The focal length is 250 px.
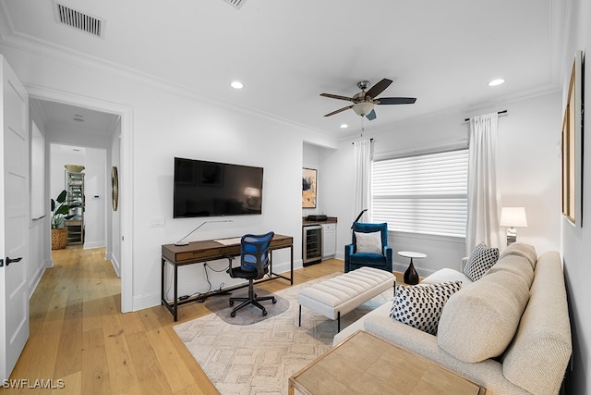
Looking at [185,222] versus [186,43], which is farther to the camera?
[185,222]

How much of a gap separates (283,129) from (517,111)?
3.45 metres

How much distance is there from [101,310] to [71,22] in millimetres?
2952

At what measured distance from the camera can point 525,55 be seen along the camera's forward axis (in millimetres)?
2578

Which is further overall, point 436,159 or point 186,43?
point 436,159

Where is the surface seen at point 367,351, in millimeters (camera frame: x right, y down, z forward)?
(334, 715, 1186)

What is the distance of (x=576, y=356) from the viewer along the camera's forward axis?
117 cm

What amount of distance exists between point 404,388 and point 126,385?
6.40ft

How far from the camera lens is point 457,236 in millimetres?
4070

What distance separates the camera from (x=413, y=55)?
2.59m

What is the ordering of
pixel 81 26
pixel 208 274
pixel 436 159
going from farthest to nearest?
pixel 436 159, pixel 208 274, pixel 81 26

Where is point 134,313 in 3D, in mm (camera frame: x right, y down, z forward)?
(-1859, 1332, 2934)

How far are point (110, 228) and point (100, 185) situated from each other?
2.16 m

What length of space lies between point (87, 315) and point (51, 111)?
318 cm

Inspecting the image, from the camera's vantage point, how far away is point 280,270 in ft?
14.7

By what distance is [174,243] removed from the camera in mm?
3250

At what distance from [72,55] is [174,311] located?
283cm

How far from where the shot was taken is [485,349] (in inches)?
42.1

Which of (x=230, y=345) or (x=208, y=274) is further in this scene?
(x=208, y=274)

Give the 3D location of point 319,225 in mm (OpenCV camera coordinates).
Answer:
(493, 580, 5324)

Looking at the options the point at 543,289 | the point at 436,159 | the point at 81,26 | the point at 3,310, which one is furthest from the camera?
the point at 436,159

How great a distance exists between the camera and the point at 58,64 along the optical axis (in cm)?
252

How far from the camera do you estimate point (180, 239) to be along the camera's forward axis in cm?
336
